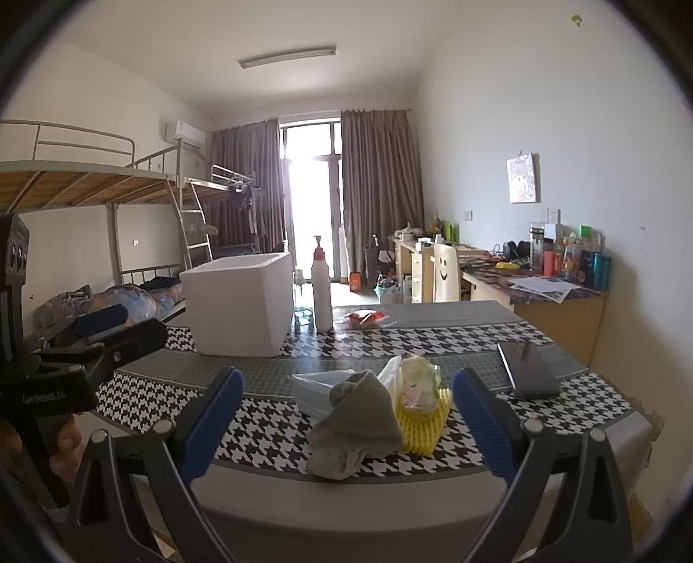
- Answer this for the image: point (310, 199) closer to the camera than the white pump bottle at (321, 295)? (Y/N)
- N
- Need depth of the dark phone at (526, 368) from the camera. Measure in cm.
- 31.9 cm, roughly.
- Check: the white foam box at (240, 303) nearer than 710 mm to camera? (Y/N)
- Y
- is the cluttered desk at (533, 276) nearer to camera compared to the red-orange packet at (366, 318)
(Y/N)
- N
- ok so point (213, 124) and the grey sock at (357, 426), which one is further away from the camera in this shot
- Point (213, 124), it's more distant.
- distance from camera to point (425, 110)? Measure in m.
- Point (425, 110) sits about 2.792 m away.
